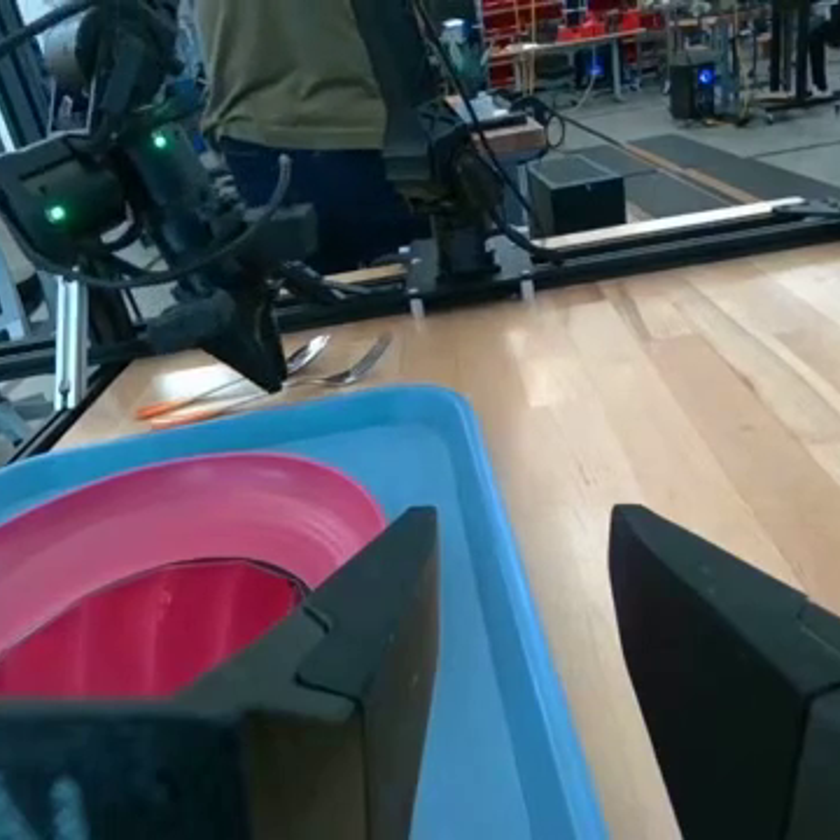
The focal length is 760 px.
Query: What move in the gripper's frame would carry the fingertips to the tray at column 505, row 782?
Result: Right: 8 mm, down: 158 mm, forward: 108 mm.
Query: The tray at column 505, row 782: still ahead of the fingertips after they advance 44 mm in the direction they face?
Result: Yep.
